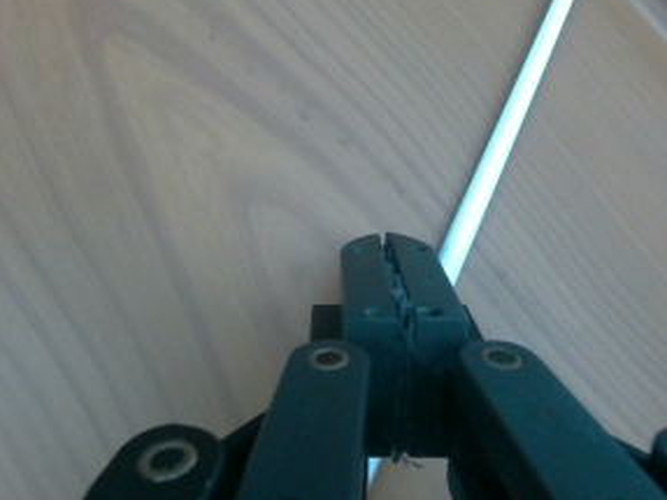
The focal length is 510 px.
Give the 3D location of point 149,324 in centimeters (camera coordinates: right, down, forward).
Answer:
(-4.1, 1.7, 11.3)

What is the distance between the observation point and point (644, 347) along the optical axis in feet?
0.381

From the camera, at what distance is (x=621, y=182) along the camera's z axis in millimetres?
122

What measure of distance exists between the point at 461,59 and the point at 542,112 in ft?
0.080

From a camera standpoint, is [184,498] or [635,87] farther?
[635,87]

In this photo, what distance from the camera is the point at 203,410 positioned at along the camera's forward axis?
0.111 m

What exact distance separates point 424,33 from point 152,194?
78 mm

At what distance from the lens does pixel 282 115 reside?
0.122 meters

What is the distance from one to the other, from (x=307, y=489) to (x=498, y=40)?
0.388 ft

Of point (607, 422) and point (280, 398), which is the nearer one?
point (280, 398)

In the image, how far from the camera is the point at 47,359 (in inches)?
4.40

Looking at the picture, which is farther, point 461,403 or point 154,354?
point 154,354

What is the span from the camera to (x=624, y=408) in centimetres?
11.4

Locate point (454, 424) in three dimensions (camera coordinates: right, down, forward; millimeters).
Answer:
(18, 26, 75)

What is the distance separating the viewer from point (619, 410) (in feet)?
0.373

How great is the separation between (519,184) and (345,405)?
82 mm

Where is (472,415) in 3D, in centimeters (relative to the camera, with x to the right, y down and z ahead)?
(1.8, 2.1, 6.4)

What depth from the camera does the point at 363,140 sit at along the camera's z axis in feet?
0.399

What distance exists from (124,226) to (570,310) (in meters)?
0.105

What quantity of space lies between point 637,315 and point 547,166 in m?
0.041

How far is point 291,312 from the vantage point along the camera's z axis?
0.115 m
